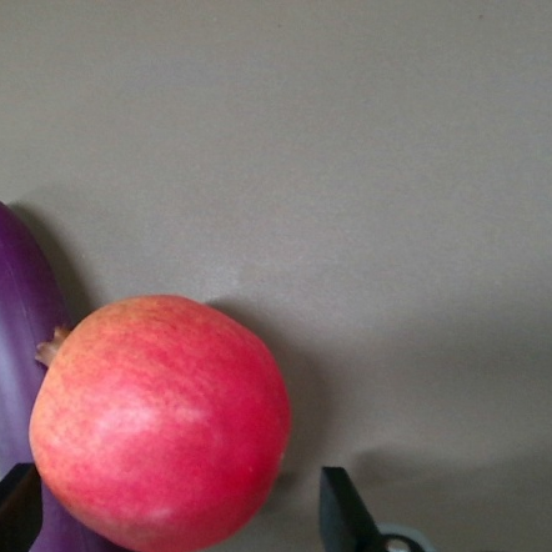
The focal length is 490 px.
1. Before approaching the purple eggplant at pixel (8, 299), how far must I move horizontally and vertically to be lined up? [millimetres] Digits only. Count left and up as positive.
(67, 59)
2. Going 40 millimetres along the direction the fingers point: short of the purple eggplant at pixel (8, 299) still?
No
